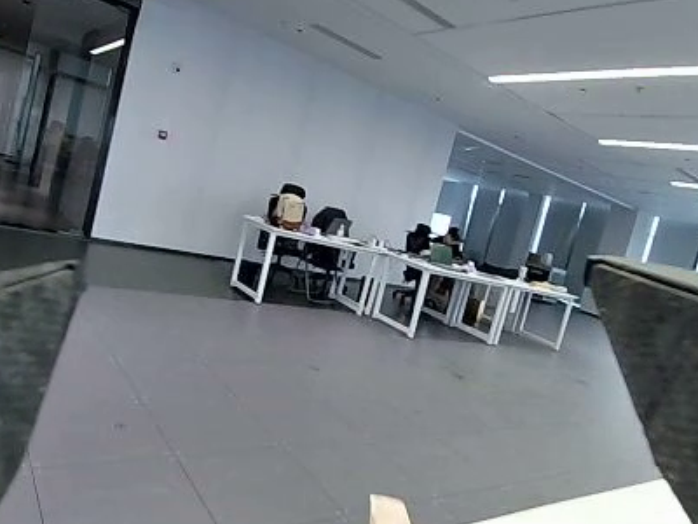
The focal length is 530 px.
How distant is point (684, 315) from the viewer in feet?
0.222

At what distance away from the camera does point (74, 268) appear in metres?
0.094

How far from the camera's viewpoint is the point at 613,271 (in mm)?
84

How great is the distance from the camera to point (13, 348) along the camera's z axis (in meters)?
0.077

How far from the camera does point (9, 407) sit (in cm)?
7.6

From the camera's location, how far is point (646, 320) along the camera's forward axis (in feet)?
0.248

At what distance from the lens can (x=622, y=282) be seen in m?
0.081
